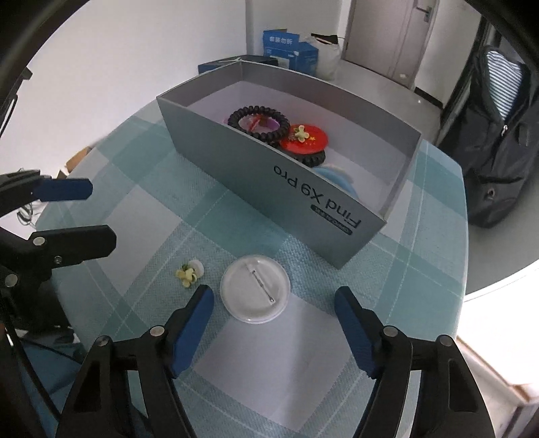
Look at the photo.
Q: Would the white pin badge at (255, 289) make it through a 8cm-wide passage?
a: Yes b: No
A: a
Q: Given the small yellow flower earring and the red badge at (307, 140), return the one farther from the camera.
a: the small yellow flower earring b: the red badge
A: b
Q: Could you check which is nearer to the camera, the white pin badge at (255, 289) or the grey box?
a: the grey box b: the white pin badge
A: a
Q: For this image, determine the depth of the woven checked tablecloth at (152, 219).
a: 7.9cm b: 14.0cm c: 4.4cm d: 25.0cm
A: b
